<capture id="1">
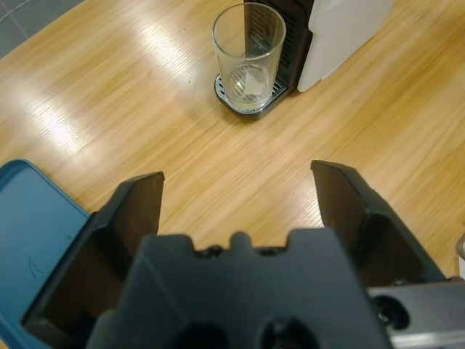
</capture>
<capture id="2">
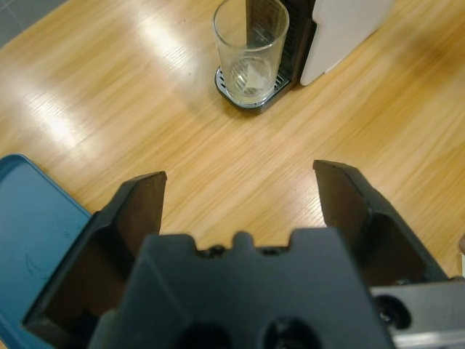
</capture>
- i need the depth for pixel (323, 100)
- 0.293 m
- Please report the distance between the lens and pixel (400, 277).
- 0.068 m
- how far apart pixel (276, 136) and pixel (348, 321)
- 0.262 m
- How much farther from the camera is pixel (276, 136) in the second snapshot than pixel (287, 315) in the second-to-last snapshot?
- 0.242 m
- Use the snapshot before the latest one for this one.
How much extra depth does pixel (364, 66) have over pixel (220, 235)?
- 0.053 m
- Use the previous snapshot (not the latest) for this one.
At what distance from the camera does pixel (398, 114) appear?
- 0.292 m
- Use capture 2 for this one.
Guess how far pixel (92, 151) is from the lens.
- 0.288 m
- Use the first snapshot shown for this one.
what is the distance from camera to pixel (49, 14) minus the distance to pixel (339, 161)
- 1.154 m
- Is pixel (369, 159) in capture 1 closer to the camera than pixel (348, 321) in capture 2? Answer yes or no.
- No
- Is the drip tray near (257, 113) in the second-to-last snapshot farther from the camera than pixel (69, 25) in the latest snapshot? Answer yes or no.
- No
